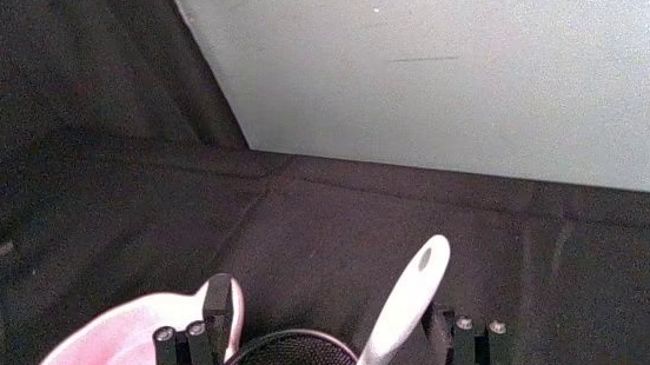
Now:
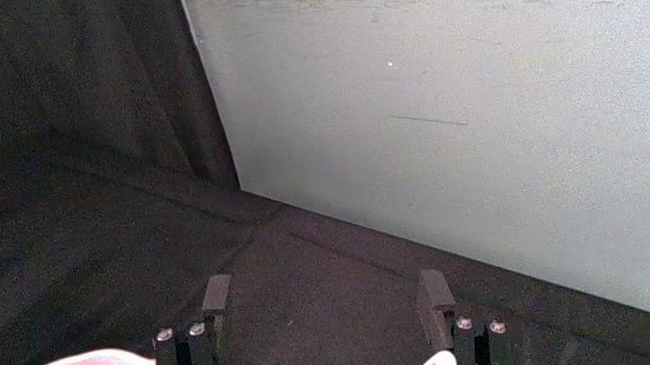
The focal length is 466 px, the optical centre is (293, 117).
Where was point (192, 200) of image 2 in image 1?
[208, 166]
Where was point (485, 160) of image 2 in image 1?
[481, 88]
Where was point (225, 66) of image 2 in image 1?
[219, 40]
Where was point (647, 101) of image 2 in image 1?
[625, 4]
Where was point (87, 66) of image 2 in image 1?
[87, 61]
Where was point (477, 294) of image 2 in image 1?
[479, 201]
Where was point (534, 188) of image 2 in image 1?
[531, 107]
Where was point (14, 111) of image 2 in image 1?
[26, 114]
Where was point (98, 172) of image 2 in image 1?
[116, 157]
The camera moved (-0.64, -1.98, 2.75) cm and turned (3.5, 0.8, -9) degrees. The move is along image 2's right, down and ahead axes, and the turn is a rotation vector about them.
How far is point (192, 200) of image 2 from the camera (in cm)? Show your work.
Same point in image 1: (208, 166)
Lens distortion: small
With the camera's turn undone = (208, 166) rotated by (-3.5, -0.8, 9) degrees = (192, 180)
Parallax in y = 180 - 200 = -20 px
Pixels from centre = 180 - 117 = 63 px
Depth = (focal length * move down - pixels from centre * move ahead) / parallax = (466 * (-1.98) - 63 * 2.75) / (-20) = (-922.68 - 173.25) / (-20) = -1095.93 / (-20) = 54.8 cm
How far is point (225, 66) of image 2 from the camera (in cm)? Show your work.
Same point in image 1: (219, 40)
Lens distortion: small
With the camera's turn undone = (219, 40) rotated by (-3.5, -0.8, 9) degrees = (224, 58)
Parallax in y = 58 - 66 = -8 px, too small to triangulate
Depth by eye: about 91.7 cm
